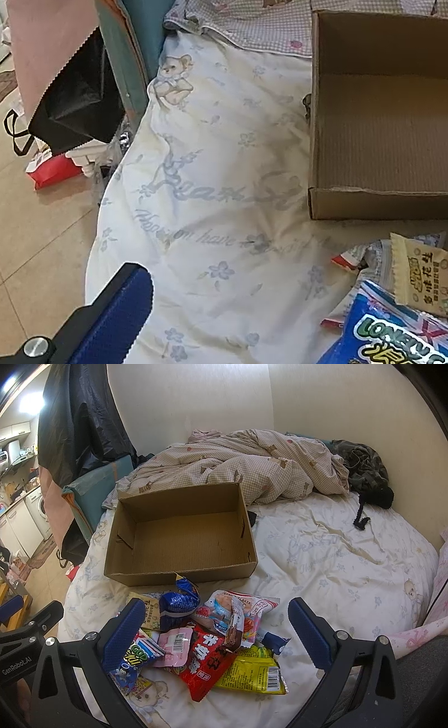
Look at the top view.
The range from the camera to the beige packet @ (423,268) is 23.2 centimetres.
Ranking the point at (77,18) and the empty cardboard box @ (447,133) by depth, the farther comes out as the point at (77,18).
Measured from the camera, the point at (19,338) is 83.0 centimetres away.
The point at (259,233) lies at roughly 34.8 centimetres from the camera.
The distance between the lens and the point at (235,326) is 28.1 centimetres.
